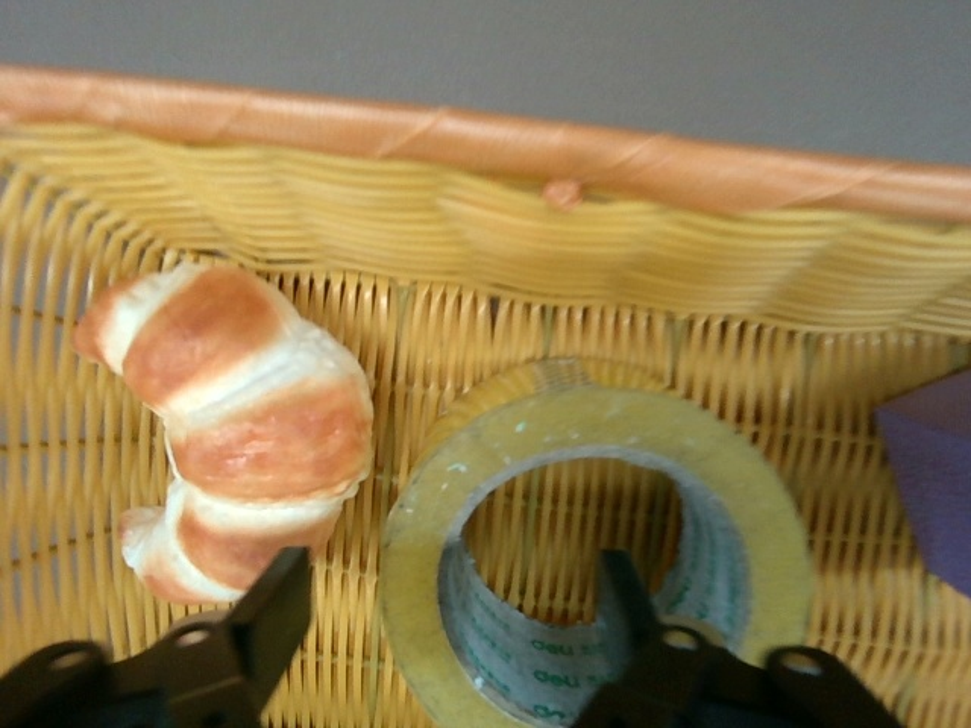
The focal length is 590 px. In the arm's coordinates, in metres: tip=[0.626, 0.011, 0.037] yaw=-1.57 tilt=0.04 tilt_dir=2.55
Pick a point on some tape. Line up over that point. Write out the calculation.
Tape: at (598, 531)
Going straight down, the gripper lands at: (453, 592)
Offset right in the picture ~ 0.047 m
Offset up in the picture ~ 0.002 m
Picture right, in the arm's axes = (cos(yaw), sin(yaw)) = (cos(-1.57), sin(-1.57)) = (0.001, -1.000)
Picture up, in the arm's axes = (-sin(yaw), cos(yaw)) = (1.000, 0.001)
Move = offset right * picture right + offset up * picture up = 0.047 * (0.001, -1.000) + 0.002 * (1.000, 0.001) = (0.002, -0.047) m
New position = tip + move = (0.626, 0.011) + (0.002, -0.047) = (0.628, -0.036) m
Length of the move = sqrt(0.002**2 + (-0.047)**2) = 0.047 m
Lined up before moving (within 0.02 m)? 0.047 >= 0.02, so no
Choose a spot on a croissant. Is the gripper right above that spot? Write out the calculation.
Croissant: at (245, 426)
Going straight down, the gripper lands at: (453, 592)
Offset right in the picture ~ -0.049 m
Offset up in the picture ~ 0.052 m
Picture right, in the arm's axes = (cos(yaw), sin(yaw)) = (cos(-1.57), sin(-1.57)) = (0.001, -1.000)
Picture up, in the arm's axes = (-sin(yaw), cos(yaw)) = (1.000, 0.001)
Move = offset right * picture right + offset up * picture up = -0.049 * (0.001, -1.000) + 0.052 * (1.000, 0.001) = (0.052, 0.049) m
New position = tip + move = (0.626, 0.011) + (0.052, 0.049) = (0.678, 0.060) m
Length of the move = sqrt(0.052**2 + 0.049**2) = 0.071 m
Lined up (within 0.02 m)? 0.071 >= 0.02, so no
